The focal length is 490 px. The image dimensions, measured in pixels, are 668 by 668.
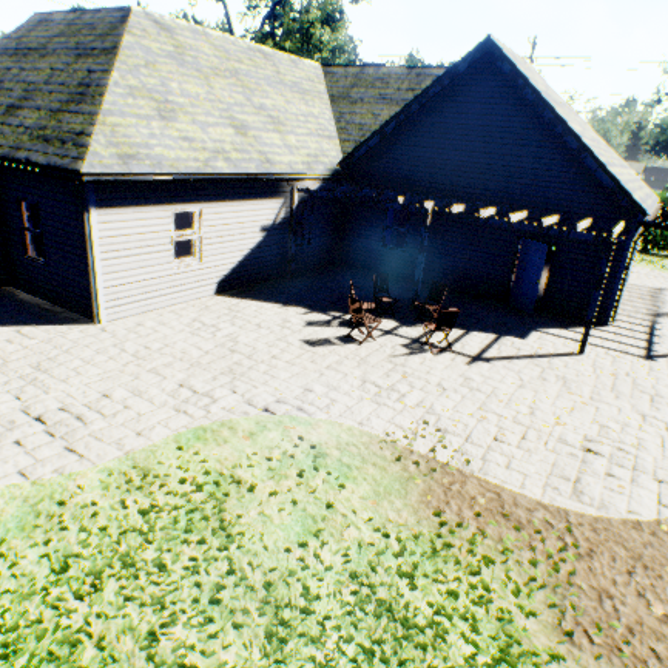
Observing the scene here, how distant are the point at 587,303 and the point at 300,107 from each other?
1274 centimetres

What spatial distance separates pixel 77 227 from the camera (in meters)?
11.5

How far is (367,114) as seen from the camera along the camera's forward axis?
2001cm

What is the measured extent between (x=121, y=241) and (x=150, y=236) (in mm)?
792

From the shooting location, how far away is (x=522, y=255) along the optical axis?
613 inches

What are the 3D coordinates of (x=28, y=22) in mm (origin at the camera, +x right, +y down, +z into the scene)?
(-10830, -11119, 18145)

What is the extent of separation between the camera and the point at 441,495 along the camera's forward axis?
6.93 meters

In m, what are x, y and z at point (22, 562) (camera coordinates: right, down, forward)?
(-3.34, 2.45, 5.51)

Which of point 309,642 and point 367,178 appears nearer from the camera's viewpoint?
point 309,642

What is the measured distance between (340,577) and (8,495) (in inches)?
170

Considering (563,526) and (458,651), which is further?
(563,526)

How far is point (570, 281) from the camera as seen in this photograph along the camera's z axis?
49.3ft

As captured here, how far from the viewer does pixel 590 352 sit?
1262cm

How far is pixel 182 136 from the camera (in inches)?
523

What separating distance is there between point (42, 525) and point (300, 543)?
9.88ft

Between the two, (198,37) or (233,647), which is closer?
(233,647)

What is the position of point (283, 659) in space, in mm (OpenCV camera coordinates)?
(-457, 2998, 4598)

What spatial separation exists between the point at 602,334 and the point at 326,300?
8.23 meters

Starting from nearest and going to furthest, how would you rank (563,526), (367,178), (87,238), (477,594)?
(477,594)
(563,526)
(87,238)
(367,178)

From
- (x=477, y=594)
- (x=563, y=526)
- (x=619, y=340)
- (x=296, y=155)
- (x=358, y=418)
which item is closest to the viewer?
(x=477, y=594)

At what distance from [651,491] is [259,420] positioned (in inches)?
247

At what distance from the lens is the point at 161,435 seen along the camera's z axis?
7.87m

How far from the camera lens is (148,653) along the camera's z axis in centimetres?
458
